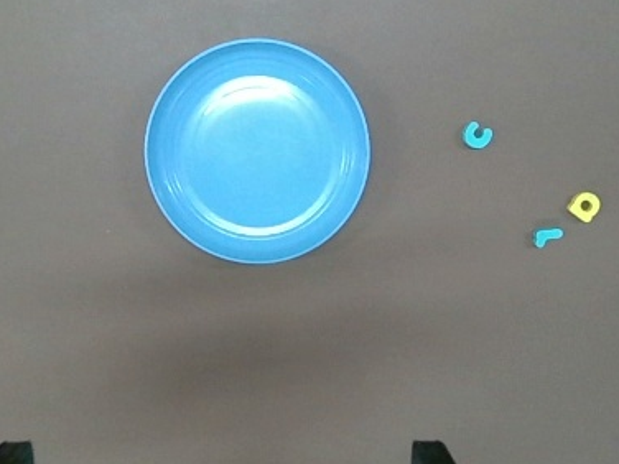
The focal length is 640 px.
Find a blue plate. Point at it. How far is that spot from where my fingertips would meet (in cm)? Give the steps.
Where the fingertips would meet: pixel (225, 455), depth ≈ 16.4 cm
Blue plate: pixel (257, 140), depth ≈ 57.6 cm
Ahead = object depth − fingertip depth = 57.6 − 16.4 = 41.2 cm
Right of the fingertips ≈ 0.3 cm
Down from the fingertips ≈ -12.9 cm
Straight-line distance = √(ahead² + right² + down²) = √(41.2² + 0.3² + (-12.9)²) = 43.2 cm
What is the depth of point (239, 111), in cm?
57.1
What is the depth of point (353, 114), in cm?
56.1
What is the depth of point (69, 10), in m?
0.560
